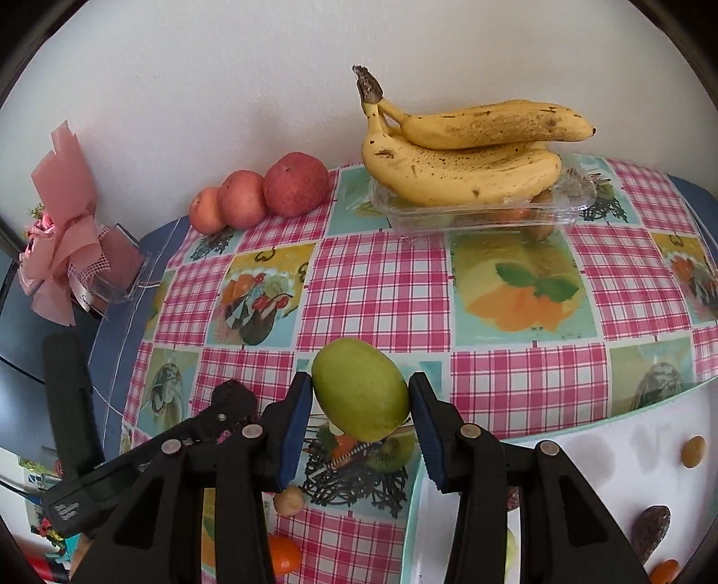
further back: pixel (546,423) or pixel (238,115): pixel (238,115)
further back: pixel (564,410) or pixel (427,450): pixel (564,410)
further back: pixel (374,445) or pixel (413,537): pixel (374,445)
pixel (548,287) depth from viewpoint: 172 mm
